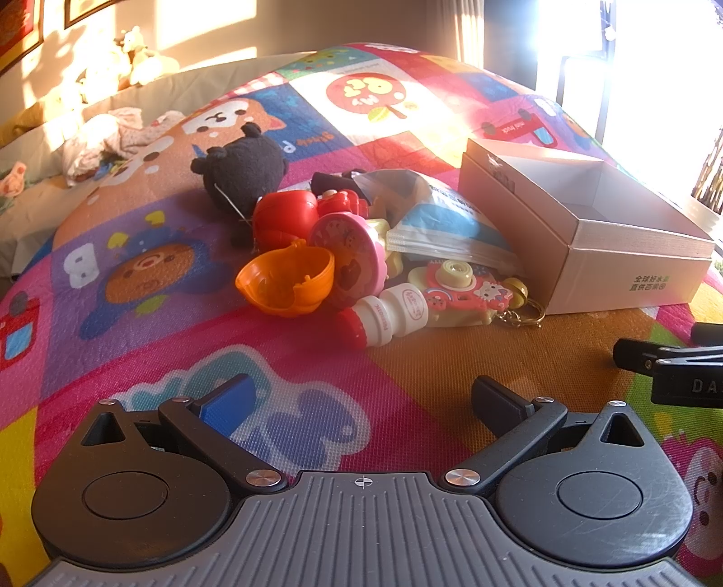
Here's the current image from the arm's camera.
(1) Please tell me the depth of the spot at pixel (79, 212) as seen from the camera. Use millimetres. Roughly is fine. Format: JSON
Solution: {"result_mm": 270}
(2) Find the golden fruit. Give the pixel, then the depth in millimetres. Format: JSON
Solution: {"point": null, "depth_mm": null}
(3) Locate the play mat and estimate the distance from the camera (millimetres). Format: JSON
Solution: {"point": [136, 316], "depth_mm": 189}
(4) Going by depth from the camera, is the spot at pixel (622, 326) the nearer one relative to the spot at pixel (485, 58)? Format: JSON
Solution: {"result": true}
